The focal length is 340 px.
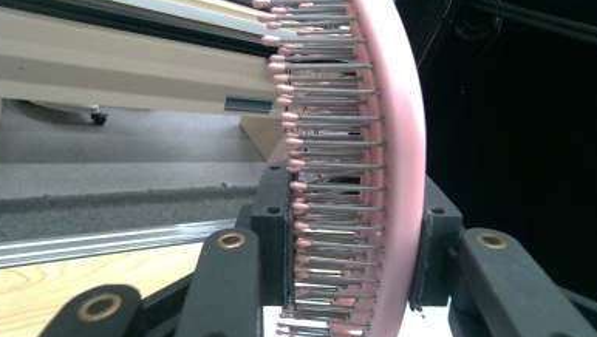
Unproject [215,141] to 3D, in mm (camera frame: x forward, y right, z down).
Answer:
(1844, -451, -148)

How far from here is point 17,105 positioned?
5.129ft

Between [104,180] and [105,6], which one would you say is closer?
[105,6]

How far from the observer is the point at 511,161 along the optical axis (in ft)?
3.707

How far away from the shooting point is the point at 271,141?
1757 mm

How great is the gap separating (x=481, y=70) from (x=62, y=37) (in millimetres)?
1401

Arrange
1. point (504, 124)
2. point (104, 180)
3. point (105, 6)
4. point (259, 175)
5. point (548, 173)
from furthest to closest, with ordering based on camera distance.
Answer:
1. point (259, 175)
2. point (104, 180)
3. point (504, 124)
4. point (548, 173)
5. point (105, 6)

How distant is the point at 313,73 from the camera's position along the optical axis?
9.1cm

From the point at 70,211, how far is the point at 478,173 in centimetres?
147.7

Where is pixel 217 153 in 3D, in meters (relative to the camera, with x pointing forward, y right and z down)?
(1.739, -0.417, -0.076)

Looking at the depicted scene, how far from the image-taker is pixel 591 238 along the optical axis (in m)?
0.926

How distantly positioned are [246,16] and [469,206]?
107.8 centimetres

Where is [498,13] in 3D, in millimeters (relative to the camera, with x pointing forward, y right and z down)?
(1102, 671, -521)

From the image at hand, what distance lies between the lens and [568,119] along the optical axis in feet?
3.163

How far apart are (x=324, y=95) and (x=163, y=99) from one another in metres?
1.308

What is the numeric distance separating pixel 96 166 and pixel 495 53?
1595 millimetres

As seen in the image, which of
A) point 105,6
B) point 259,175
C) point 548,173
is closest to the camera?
point 105,6

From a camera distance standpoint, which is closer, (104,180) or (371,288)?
(371,288)

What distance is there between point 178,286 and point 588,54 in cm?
121.1

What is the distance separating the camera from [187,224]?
4.236ft

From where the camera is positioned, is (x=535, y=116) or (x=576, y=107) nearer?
(x=576, y=107)

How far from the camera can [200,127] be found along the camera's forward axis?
1.908m

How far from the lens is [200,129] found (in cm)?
189.7
